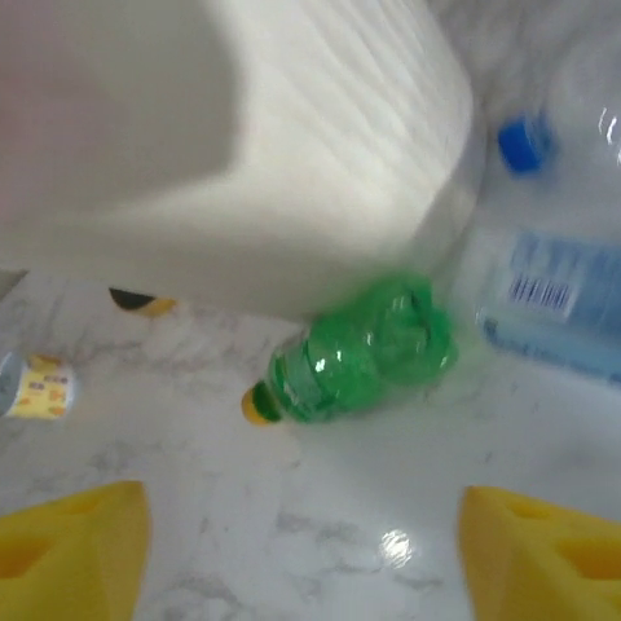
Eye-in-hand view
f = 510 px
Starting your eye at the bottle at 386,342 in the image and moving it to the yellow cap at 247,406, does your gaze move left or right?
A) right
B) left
B) left
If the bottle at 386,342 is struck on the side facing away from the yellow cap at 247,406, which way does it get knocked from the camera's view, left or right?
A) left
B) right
A) left
